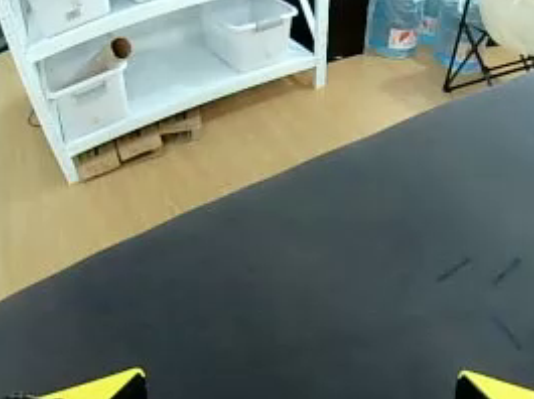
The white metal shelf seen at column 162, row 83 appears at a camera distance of 155.3 cm.
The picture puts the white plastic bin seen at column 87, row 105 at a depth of 130.1 cm.
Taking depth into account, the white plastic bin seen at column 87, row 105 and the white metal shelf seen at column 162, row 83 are 34.7 cm apart.
